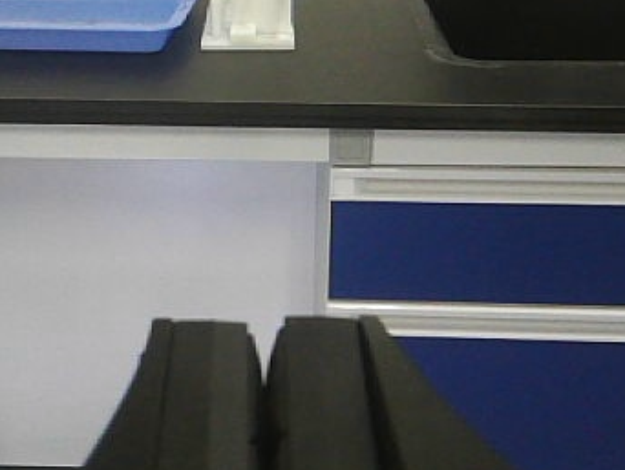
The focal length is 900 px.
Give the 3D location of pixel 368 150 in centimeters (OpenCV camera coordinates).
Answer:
(5.1, -7.7, 83.0)

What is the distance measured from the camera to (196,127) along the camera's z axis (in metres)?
0.802

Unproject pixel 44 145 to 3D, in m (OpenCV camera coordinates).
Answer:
(-0.246, -0.082, 0.814)

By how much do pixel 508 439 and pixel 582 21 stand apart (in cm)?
62.4

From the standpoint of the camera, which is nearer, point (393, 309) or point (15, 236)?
point (393, 309)

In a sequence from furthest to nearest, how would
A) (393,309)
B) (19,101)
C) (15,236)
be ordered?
(15,236) → (393,309) → (19,101)

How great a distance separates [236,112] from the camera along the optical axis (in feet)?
2.601

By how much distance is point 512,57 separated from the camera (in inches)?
51.45

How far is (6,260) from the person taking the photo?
4.203 feet

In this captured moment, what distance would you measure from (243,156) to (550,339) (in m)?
0.355

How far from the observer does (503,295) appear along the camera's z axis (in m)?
0.898

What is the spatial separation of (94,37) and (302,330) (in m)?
0.837

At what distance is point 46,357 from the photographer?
1354mm

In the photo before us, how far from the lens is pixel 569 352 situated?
3.039 ft

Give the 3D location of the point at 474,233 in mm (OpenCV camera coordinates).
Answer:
(151, -3, 868)

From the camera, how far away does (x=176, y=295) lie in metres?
1.310

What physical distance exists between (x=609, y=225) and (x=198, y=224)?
0.587m

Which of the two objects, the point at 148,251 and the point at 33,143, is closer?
the point at 33,143

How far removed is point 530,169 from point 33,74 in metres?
0.477

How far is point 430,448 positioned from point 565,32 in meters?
1.289

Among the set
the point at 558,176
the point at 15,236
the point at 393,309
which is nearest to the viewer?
the point at 558,176

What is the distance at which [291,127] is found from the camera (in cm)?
80.1

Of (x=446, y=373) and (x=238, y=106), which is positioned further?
(x=446, y=373)
